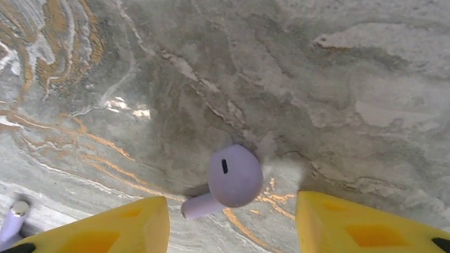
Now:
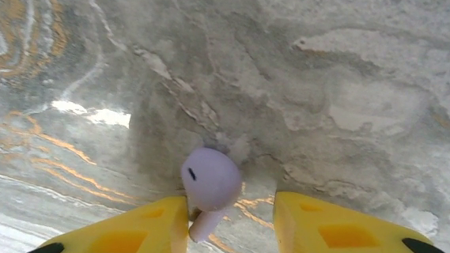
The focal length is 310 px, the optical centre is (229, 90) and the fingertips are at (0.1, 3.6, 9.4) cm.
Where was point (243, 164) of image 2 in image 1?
[271, 161]
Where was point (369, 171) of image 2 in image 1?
[403, 168]
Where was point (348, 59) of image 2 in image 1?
[372, 54]
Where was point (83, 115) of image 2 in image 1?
[121, 116]
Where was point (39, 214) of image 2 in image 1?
[90, 204]
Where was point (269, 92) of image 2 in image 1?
[292, 90]
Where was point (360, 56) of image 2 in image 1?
[385, 50]
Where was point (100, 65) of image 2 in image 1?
[133, 69]
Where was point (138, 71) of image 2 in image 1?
[167, 74]
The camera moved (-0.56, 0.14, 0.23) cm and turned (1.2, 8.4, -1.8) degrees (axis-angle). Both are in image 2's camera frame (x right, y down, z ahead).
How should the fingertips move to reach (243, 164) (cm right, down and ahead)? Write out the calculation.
Match in image 1: (271, 161)
Lens distortion: small
Without the rotation = (271, 161) rotated by (-1.2, -8.4, 1.8) degrees = (223, 168)
Disparity in x = 223 - 243 = -20 px
Pixels from centre = 223 - 229 = -6 px
Depth = (focal length * move right - pixels from centre * move ahead) / disparity = (310 * (-0.56) - (-6) * 0.23) / (-20) = (-173.6 - (-1.38)) / (-20) = -172.22 / (-20) = 8.6 cm
Right of the camera = (x - centre x) * depth / focal length = (243 - 229) * 8.6 / 310 = 0.4 cm
Down from the camera = (y - centre y) * depth / focal length = (164 - 90) * 8.6 / 310 = 2.1 cm
From the fingertips = (right, down, depth) - fingertips = (0.4, 2.1, 8.6) - (0.1, 3.6, 9.4) = (0.3, -1.5, -0.8) cm
Would closing now pinch that exact spot? maybe
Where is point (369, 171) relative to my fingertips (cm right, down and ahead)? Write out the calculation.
Match in image 1: (403, 168)
Lens distortion: small
Without the rotation = (403, 168) rotated by (-1.2, -8.4, 1.8) degrees = (346, 174)
Disparity in x = 346 - 369 = -23 px
Pixels from centre = 346 - 229 = 117 px
Depth = (focal length * move right - pixels from centre * move ahead) / disparity = (310 * (-0.56) - 117 * 0.23) / (-23) = (-173.6 - 26.91) / (-23) = -200.51 / (-23) = 8.7 cm
Right of the camera = (x - centre x) * depth / focal length = (369 - 229) * 8.7 / 310 = 3.9 cm
Down from the camera = (y - centre y) * depth / focal length = (171 - 90) * 8.7 / 310 = 2.3 cm
From the fingertips = (right, down, depth) - fingertips = (3.9, 2.3, 8.7) - (0.1, 3.6, 9.4) = (3.8, -1.3, -0.7) cm
Would closing now pinch that exact spot? maybe
